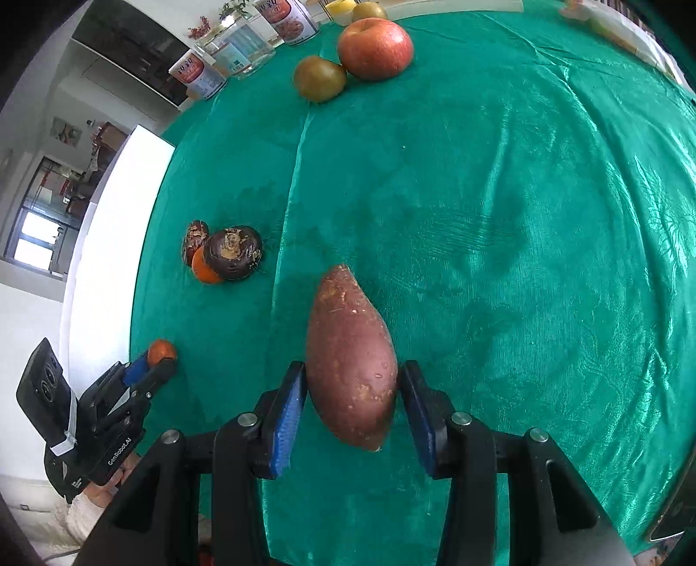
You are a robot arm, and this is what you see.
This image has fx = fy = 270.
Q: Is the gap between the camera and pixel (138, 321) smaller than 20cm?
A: Nope
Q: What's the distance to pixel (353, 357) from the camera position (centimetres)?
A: The depth is 9.6cm.
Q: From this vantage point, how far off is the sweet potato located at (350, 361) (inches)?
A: The sweet potato located at (350, 361) sits about 3.8in away.
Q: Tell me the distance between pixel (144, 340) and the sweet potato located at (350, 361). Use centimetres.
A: 29.7cm or so.
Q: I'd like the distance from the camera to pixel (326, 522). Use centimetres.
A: Depth: 12.2cm.
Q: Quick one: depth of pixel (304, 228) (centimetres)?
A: Looks like 17.2cm.
